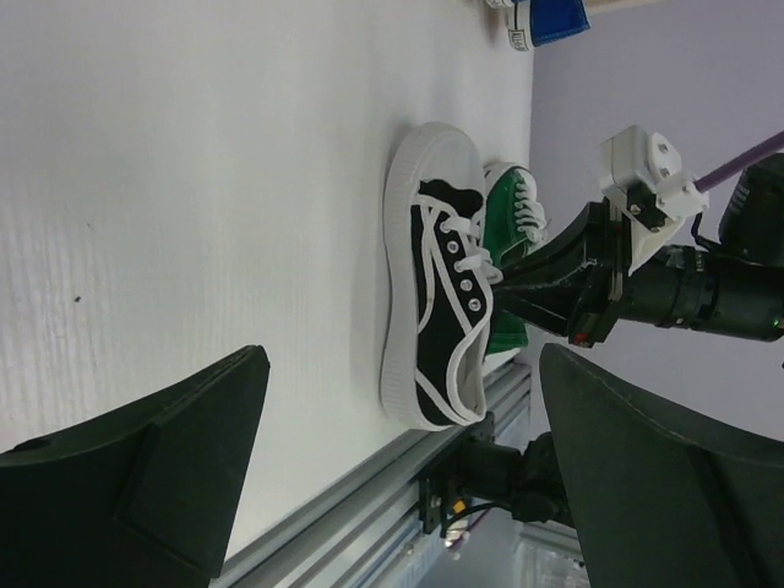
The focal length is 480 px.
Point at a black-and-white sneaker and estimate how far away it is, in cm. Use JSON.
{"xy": [434, 196], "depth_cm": 36.0}
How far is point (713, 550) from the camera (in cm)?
6.5
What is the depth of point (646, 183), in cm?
25.6
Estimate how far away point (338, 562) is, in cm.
36.1
